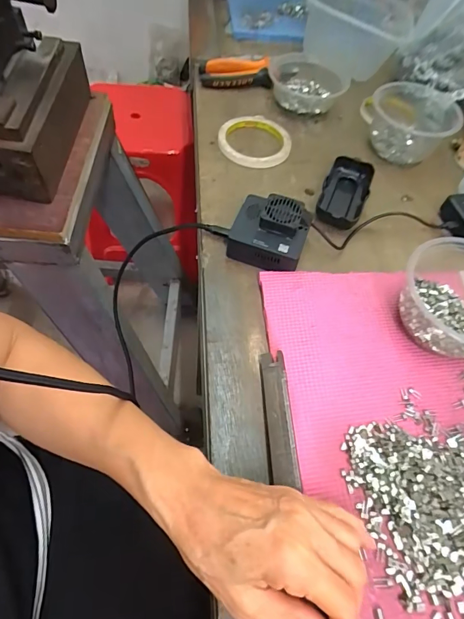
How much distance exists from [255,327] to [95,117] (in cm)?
42.1

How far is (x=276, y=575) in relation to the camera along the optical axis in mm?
211

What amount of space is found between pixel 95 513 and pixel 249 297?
0.310 metres

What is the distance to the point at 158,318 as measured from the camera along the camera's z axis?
119.0 cm

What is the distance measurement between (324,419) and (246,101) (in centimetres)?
48.1

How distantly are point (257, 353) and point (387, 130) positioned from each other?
15.43 inches

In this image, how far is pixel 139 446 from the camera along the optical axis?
266 millimetres

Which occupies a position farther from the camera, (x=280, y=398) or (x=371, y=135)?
(x=371, y=135)

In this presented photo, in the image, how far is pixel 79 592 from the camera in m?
0.429

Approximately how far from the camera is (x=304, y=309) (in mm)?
380

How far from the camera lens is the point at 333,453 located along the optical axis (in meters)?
0.312

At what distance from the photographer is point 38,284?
1.804ft

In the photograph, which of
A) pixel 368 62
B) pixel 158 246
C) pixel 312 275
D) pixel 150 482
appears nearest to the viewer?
pixel 150 482

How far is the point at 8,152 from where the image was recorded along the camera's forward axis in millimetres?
424

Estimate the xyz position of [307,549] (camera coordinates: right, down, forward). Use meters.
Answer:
(0.042, 0.134, 0.215)

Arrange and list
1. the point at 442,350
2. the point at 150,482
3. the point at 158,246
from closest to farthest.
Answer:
the point at 150,482, the point at 442,350, the point at 158,246

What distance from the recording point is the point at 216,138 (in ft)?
1.757

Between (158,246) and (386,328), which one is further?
(158,246)

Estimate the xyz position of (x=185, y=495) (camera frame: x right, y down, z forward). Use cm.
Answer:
(-3.0, 11.9, 24.5)

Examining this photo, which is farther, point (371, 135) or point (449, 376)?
point (371, 135)

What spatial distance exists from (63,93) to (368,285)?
1.460 ft

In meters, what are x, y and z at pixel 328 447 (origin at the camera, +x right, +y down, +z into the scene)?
(0.078, 0.113, 0.314)
